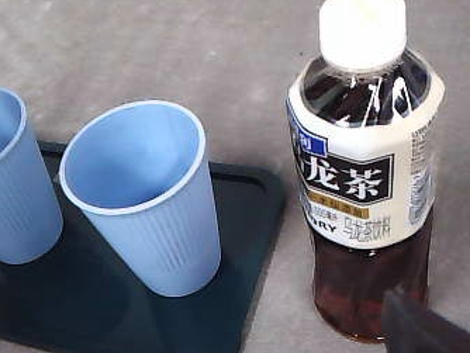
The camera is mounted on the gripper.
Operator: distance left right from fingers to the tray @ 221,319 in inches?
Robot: 0.7 in to the right
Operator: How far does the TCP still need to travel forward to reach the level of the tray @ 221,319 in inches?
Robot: 8.5 in
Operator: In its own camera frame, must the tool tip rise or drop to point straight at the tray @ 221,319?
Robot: down
